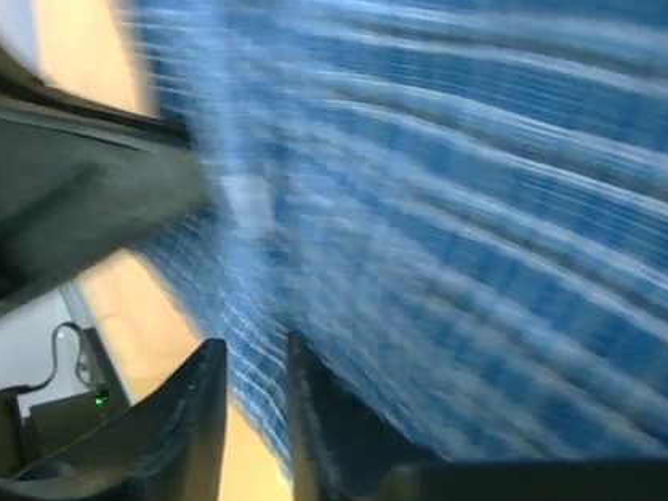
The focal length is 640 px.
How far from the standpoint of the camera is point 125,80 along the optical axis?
32.9 cm

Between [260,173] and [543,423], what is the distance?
84 millimetres

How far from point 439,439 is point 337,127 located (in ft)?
0.21

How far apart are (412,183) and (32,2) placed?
0.57m

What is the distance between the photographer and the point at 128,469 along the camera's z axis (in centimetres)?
7.2

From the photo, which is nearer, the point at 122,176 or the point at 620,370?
the point at 620,370

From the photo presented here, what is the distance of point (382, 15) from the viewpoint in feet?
0.38

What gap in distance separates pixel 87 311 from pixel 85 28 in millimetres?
287

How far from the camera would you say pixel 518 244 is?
0.10m

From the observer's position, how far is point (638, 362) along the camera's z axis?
90 mm

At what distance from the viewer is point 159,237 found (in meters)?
0.19

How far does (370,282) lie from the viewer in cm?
13.1

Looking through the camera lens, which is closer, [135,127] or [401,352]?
[401,352]

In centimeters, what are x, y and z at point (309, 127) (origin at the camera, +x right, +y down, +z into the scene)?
(-0.5, -2.7, 13.8)

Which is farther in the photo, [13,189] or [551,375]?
[13,189]

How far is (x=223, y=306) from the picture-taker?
17.4cm

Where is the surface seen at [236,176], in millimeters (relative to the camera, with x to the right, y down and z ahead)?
(-24, -18, 155)

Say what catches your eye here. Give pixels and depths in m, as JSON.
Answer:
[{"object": "shirt", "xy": [486, 170], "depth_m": 0.105}]
